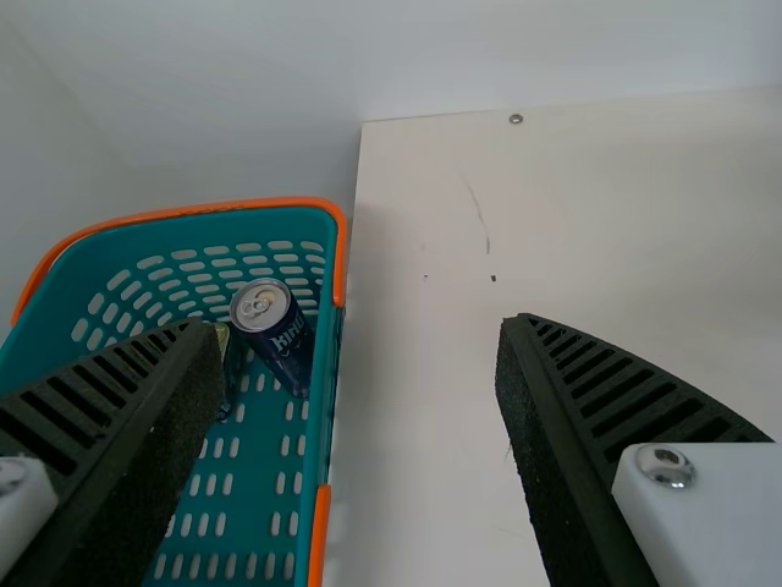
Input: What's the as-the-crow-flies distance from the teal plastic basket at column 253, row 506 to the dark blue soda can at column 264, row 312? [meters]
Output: 0.208 meters
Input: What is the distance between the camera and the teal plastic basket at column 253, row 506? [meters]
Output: 0.470 meters
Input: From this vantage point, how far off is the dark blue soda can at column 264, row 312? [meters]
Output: 0.407 meters
